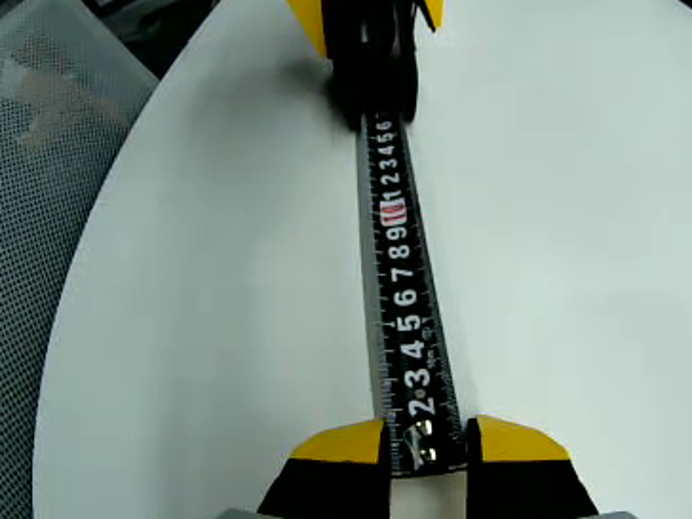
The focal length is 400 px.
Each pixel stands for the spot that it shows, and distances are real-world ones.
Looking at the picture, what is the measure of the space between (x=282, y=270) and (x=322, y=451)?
3.82 inches

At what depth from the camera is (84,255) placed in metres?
0.21

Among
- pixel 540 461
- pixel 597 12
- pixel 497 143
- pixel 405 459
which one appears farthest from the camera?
pixel 597 12

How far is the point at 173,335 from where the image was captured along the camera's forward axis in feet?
0.55

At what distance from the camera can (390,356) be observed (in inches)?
5.23

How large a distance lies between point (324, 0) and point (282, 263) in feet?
0.45

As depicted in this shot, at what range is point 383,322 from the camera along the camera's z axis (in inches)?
5.54

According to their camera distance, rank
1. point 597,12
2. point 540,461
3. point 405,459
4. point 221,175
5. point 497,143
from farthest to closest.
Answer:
point 597,12 → point 221,175 → point 497,143 → point 405,459 → point 540,461

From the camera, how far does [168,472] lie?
0.436 ft

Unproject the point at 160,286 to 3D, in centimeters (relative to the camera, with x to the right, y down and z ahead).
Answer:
(-9.1, 1.4, 18.3)

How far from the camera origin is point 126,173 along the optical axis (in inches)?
9.55

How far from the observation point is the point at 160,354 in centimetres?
16.2

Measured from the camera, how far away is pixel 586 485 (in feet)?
0.33

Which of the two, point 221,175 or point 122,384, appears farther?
point 221,175

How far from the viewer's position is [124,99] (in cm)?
31.3

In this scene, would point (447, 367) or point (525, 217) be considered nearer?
point (447, 367)

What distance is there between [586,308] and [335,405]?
10.1 centimetres

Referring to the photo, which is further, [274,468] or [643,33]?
[643,33]

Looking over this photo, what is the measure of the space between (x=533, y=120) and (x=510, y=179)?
1.97 inches

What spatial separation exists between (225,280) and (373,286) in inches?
2.74

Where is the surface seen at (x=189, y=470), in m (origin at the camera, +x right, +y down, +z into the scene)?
(-0.064, 0.081, 0.132)

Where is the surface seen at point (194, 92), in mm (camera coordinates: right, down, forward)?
(-125, -126, 284)

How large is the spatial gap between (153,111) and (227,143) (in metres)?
0.11
